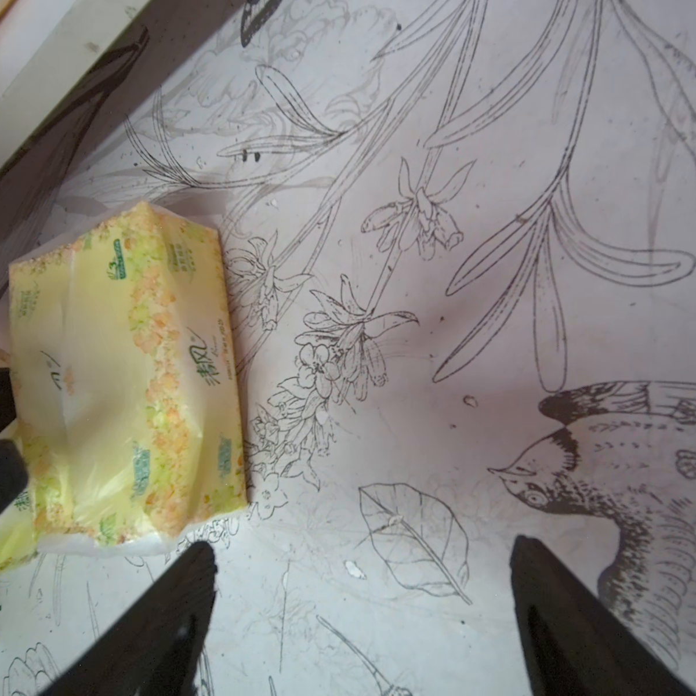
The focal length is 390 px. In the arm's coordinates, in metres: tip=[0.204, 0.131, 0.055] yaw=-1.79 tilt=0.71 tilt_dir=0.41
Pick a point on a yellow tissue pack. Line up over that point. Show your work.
Yellow tissue pack: at (120, 315)
Going straight down, the gripper lands at: (427, 506)
Gap right in the image ≈ -0.114 m
Gap up in the image ≈ 0.065 m
Image right, in the arm's axes = (cos(yaw), sin(yaw)) = (cos(-1.79), sin(-1.79)) = (-0.217, -0.976)
Image up, in the arm's axes = (-sin(yaw), cos(yaw)) = (0.976, -0.217)
Move = gap right × image right + gap up × image up = -0.114 × (-0.217, -0.976) + 0.065 × (0.976, -0.217) = (0.088, 0.097) m
Target = tip + move = (0.204, 0.131) + (0.088, 0.097) = (0.292, 0.228) m
Distance to move = √(0.088² + 0.097²) = 0.131 m
Lined up before the move (within 0.02 m)? 0.131 ≥ 0.02, so no
